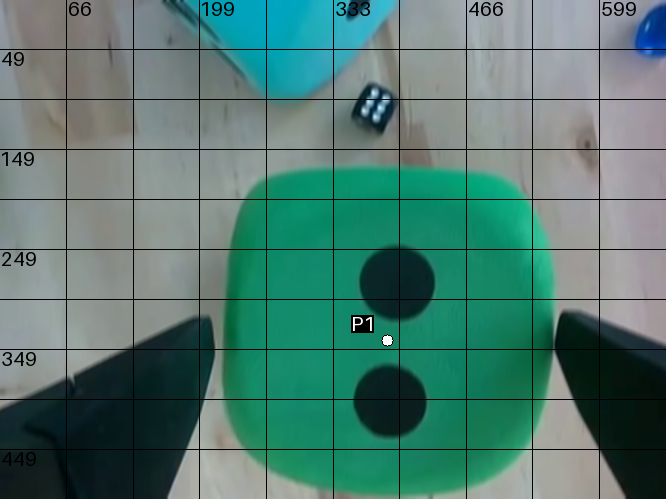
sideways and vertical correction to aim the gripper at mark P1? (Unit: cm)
left 0.3 centimeters and up 0.1 centimeters
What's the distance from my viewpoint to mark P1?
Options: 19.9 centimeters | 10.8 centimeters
10.8 centimeters
